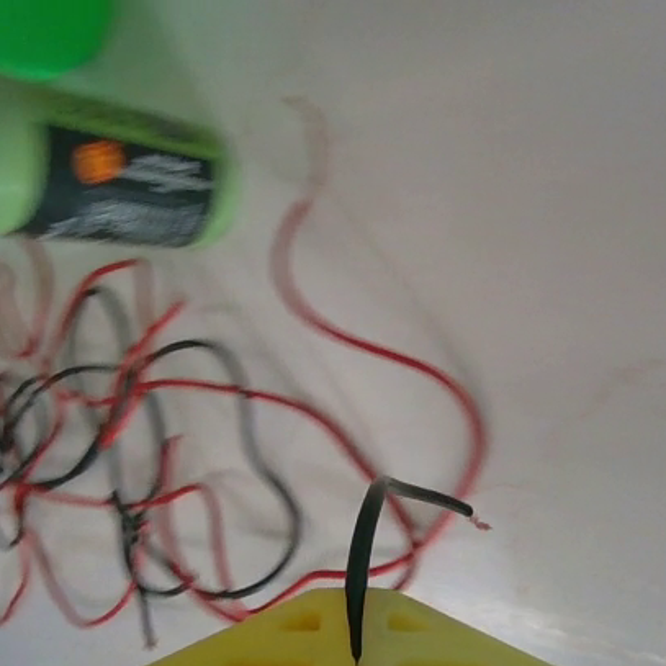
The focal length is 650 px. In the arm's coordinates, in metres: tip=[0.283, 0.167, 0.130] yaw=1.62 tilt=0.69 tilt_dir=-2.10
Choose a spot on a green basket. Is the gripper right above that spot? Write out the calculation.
Green basket: at (28, 40)
Going straight down, the gripper lands at: (582, 472)
Gap right in the image: about -0.213 m
Gap up in the image: about 0.159 m
Image right, in the arm's axes = (cos(yaw), sin(yaw)) = (cos(1.62), sin(1.62)) = (-0.049, 0.999)
Image up, in the arm's axes = (-sin(yaw), cos(yaw)) = (-0.999, -0.049)
Move = gap right * image right + gap up * image up = -0.213 * (-0.049, 0.999) + 0.159 * (-0.999, -0.049) = (-0.148, -0.221) m
Goal = tip + move = (0.283, 0.167) + (-0.148, -0.221) = (0.135, -0.054) m
Distance to move = sqrt((-0.148)^2 + (-0.221)^2) = 0.266 m
Lined up (within 0.02 m)? 0.266 >= 0.02, so no
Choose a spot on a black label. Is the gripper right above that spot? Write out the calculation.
Black label: at (112, 189)
Going straight down, the gripper lands at: (582, 472)
Gap right in the image: about -0.138 m
Gap up in the image: about 0.087 m
Image right, in the arm's axes = (cos(yaw), sin(yaw)) = (cos(1.62), sin(1.62)) = (-0.049, 0.999)
Image up, in the arm's axes = (-sin(yaw), cos(yaw)) = (-0.999, -0.049)
Move = gap right * image right + gap up * image up = -0.138 * (-0.049, 0.999) + 0.087 * (-0.999, -0.049) = (-0.080, -0.142) m
Goal = tip + move = (0.283, 0.167) + (-0.080, -0.142) = (0.203, 0.025) m
Distance to move = sqrt((-0.080)^2 + (-0.142)^2) = 0.163 m
Lined up (within 0.02 m)? 0.163 >= 0.02, so no
